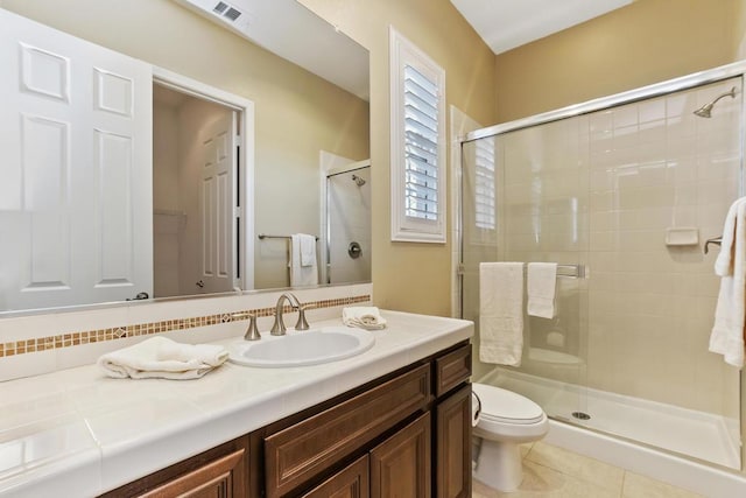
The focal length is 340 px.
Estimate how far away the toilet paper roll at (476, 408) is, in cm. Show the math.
Edge pixels: (473, 389), (473, 427)
Real span ~ 17.4 cm
Span in pixels = 427 - 389 = 38 px
Distance from the camera = focal length * real span / span in pixels = 340 * 17.4 / 38 = 155.7 cm
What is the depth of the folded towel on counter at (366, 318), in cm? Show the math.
Edge pixels: (342, 320), (386, 320)
Real span ~ 16.8 cm
Span in pixels = 386 - 342 = 44 px
Distance from the camera = focal length * real span / span in pixels = 340 * 16.8 / 44 = 129.8 cm
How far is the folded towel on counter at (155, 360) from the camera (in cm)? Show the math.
Edge pixels: (100, 358), (228, 358)
Real span ~ 28.9 cm
Span in pixels = 228 - 100 = 128 px
Distance from the camera = focal length * real span / span in pixels = 340 * 28.9 / 128 = 76.8 cm
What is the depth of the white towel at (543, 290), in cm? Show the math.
Edge pixels: (542, 262), (540, 317)
Real span ~ 33.6 cm
Span in pixels = sqrt((542 - 540)**2 + (317 - 262)**2) = 55 px
Distance from the camera = focal length * real span / span in pixels = 340 * 33.6 / 55 = 207.7 cm
